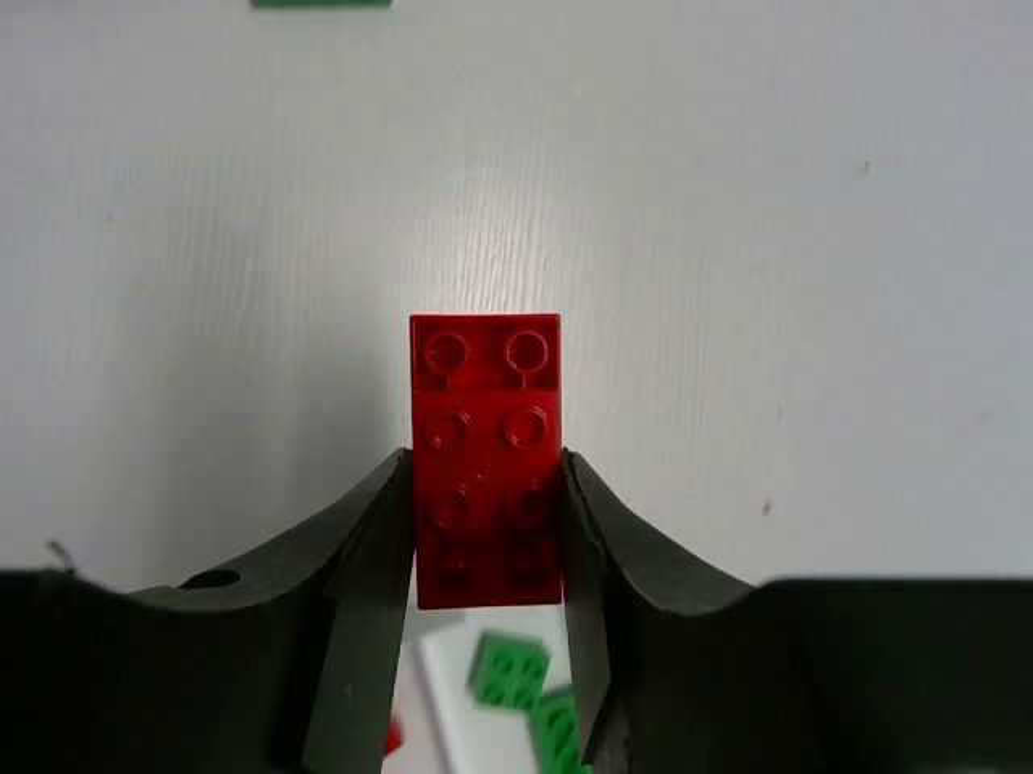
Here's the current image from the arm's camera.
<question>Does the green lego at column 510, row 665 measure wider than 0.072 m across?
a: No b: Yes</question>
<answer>a: No</answer>
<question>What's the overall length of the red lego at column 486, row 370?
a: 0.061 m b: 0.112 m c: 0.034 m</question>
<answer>a: 0.061 m</answer>
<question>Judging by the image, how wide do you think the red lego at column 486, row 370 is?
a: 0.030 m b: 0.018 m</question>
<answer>a: 0.030 m</answer>
